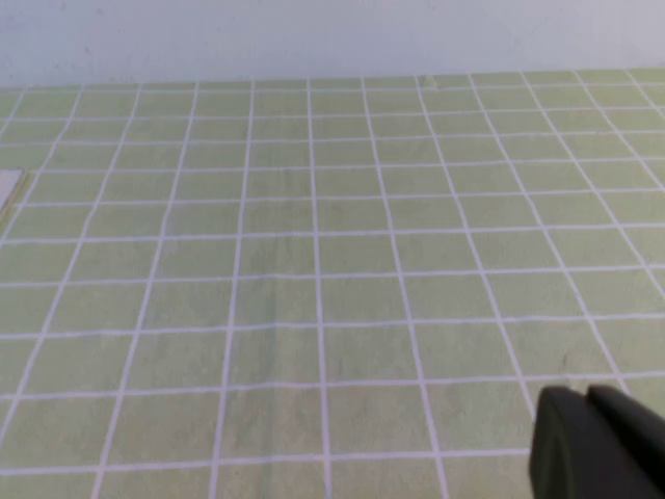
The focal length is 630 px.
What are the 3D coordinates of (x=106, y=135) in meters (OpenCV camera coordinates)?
(-0.173, -0.098, 0.490)

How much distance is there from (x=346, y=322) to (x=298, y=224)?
0.305 feet

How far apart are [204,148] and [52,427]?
25.2 centimetres

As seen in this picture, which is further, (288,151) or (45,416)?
(288,151)

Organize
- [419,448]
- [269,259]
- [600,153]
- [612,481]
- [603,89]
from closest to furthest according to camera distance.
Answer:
[612,481], [419,448], [269,259], [600,153], [603,89]

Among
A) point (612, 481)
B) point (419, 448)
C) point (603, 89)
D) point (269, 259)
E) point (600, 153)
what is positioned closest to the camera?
point (612, 481)

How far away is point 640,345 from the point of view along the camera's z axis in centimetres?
33.1

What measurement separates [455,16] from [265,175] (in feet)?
0.752

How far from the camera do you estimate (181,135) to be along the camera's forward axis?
1.612 feet

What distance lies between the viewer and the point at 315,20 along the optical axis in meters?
0.532

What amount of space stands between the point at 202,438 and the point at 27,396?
0.289ft

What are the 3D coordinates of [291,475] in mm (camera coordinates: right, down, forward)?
(-17, 91, 271)

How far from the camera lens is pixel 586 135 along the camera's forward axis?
1.623 ft

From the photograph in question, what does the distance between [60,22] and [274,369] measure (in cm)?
37.4

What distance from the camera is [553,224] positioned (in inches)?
16.11

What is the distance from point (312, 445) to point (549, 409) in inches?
7.48

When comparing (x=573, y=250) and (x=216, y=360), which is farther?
(x=573, y=250)

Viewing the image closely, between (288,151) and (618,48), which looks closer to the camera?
(288,151)

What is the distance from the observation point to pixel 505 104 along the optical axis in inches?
20.99

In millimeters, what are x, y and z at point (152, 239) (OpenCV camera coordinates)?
(-111, -15, 392)

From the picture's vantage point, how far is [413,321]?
34.2 cm

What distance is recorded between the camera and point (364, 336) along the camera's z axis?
1.093 ft

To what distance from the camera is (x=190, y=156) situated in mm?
469
